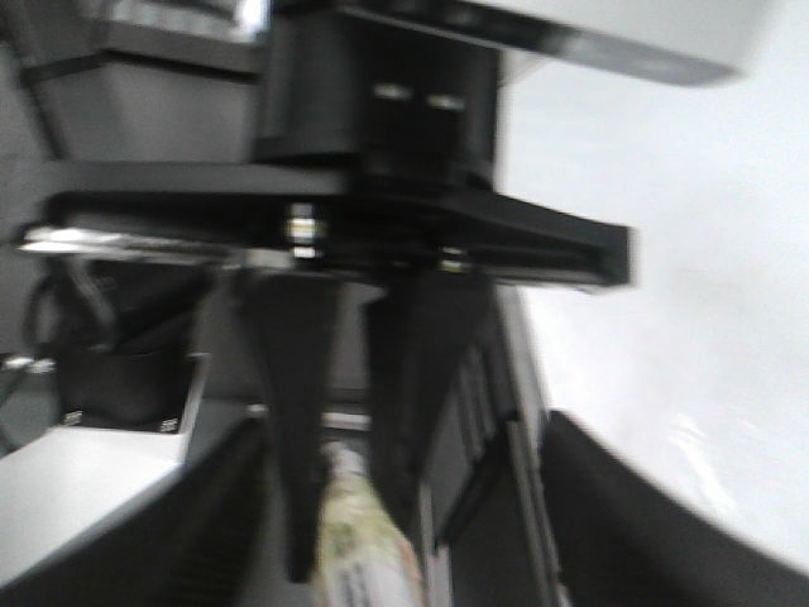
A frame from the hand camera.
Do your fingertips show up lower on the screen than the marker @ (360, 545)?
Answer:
No.
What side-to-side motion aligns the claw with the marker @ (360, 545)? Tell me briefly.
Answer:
From here, 1.0 cm left.
